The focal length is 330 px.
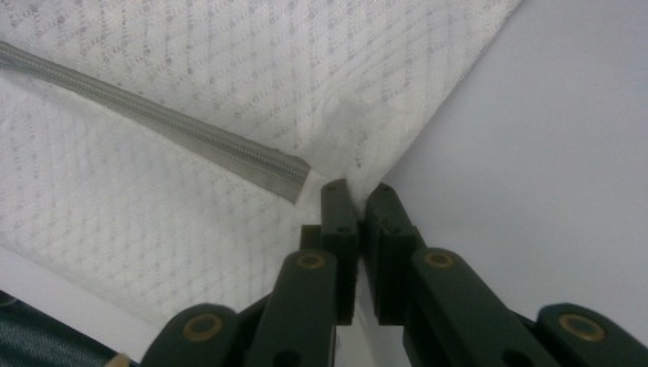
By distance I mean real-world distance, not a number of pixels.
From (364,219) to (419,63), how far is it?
46mm

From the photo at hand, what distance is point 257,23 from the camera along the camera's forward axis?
9.8cm

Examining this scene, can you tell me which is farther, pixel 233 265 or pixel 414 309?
pixel 233 265

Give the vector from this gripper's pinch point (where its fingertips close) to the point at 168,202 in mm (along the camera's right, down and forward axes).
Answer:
(-66, 1, 10)

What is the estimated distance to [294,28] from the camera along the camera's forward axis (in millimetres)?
98

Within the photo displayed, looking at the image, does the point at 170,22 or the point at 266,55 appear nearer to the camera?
the point at 266,55

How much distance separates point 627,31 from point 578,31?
14mm

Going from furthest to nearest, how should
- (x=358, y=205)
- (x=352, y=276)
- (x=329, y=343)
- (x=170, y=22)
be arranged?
1. (x=170, y=22)
2. (x=358, y=205)
3. (x=352, y=276)
4. (x=329, y=343)

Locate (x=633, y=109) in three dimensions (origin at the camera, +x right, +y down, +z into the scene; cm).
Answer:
(9.9, -2.4, 10.6)

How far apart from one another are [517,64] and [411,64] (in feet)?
0.135

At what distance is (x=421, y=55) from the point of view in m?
0.091

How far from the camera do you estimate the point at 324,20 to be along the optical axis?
9.6 centimetres

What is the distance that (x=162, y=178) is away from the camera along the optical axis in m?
0.121

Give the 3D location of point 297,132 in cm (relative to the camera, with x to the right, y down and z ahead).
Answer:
(-0.8, -1.6, 10.3)

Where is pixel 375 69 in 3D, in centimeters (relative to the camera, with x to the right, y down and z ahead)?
(1.5, -3.2, 9.5)

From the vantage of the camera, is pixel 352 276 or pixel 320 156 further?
pixel 320 156

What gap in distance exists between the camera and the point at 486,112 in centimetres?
11.0

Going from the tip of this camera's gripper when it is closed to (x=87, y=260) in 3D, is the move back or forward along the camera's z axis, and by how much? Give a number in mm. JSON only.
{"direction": "forward", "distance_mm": 32}

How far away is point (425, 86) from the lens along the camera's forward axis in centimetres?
9.1

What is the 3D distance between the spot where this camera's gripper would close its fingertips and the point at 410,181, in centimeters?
2.2

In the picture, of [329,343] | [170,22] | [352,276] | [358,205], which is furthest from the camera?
[170,22]

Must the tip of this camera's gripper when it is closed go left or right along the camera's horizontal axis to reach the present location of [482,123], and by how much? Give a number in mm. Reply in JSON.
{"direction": "right", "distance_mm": 44}

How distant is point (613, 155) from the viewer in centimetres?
10.8

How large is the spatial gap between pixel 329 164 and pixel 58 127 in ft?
0.369

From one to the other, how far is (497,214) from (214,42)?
117mm

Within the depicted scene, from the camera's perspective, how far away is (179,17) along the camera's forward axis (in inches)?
4.77

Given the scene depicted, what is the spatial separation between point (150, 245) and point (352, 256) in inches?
3.56
